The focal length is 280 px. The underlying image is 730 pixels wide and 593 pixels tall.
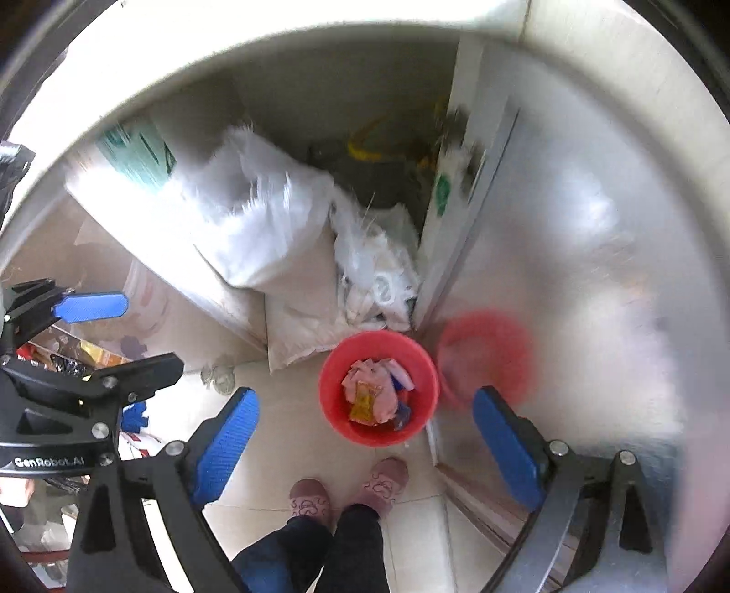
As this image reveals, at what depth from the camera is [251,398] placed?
0.103 m

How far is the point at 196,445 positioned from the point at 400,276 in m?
0.464

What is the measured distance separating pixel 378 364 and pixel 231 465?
22.15 inches

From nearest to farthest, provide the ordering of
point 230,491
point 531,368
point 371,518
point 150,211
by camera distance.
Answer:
1. point 531,368
2. point 150,211
3. point 371,518
4. point 230,491

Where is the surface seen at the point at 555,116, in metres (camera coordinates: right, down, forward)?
(0.092, -0.094, 0.084)

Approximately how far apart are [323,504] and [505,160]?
760 millimetres

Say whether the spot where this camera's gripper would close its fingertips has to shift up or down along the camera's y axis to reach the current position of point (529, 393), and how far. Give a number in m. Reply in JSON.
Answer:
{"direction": "down", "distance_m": 0.030}

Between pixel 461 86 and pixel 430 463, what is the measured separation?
28.94 inches

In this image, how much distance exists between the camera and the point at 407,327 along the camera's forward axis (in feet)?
1.916

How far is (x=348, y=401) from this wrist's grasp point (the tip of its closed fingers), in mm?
516

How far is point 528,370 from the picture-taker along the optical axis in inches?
7.42

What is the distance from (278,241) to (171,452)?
0.307 m

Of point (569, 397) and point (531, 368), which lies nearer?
point (569, 397)

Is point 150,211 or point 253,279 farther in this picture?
point 253,279

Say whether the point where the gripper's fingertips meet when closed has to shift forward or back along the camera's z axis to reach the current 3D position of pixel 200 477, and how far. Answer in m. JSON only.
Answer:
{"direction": "back", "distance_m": 0.072}

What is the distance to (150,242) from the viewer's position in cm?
23.7

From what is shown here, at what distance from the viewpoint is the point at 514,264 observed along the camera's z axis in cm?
18.4

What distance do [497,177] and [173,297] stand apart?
1.336 feet

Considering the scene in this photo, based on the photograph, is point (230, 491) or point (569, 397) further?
point (230, 491)

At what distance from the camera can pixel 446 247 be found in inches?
11.77

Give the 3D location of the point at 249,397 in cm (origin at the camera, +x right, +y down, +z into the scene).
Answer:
(-4.6, 3.4, 10.2)

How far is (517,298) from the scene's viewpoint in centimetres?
19.1

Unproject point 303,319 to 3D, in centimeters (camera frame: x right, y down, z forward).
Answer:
(-13.8, 1.6, 61.4)

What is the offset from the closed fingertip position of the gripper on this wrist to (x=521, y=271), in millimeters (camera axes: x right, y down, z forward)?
(113, -66, 48)

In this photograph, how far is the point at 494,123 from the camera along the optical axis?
0.457 ft

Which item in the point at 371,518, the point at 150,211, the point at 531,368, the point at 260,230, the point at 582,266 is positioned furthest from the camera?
the point at 371,518

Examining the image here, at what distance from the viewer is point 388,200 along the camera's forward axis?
1.675 feet
